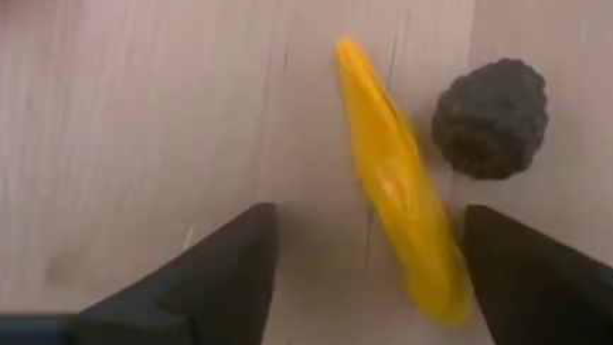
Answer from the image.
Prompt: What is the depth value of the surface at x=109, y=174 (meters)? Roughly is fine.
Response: Looks like 0.11 m.

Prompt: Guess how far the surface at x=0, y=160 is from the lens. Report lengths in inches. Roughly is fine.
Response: Maybe 4 in.

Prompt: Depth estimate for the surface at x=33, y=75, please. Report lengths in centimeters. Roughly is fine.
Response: 11 cm.

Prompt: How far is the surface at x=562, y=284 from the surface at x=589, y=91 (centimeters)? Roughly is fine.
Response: Around 6 cm, point to point.

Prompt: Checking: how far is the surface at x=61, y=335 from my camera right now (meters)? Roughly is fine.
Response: It's about 0.04 m away.

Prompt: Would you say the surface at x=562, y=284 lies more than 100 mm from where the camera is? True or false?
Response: False.

